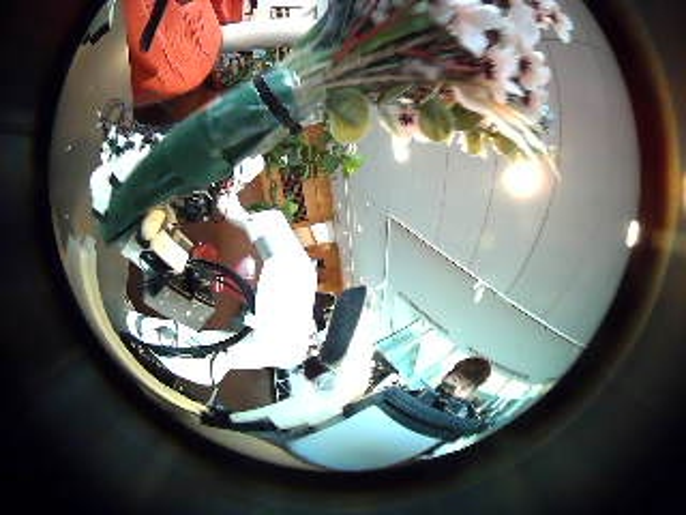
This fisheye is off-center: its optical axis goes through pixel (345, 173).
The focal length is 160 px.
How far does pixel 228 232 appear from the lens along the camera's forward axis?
229.6 centimetres

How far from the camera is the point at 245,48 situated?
6.452 ft

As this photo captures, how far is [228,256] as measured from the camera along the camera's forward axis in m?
2.045
